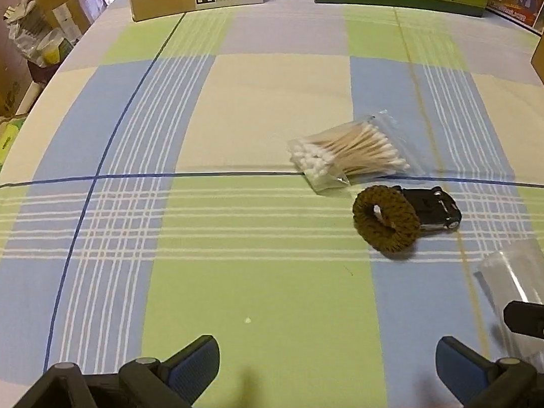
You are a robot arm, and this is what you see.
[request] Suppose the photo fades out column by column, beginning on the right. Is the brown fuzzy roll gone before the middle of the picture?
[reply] Yes
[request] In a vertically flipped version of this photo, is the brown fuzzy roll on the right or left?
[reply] Right
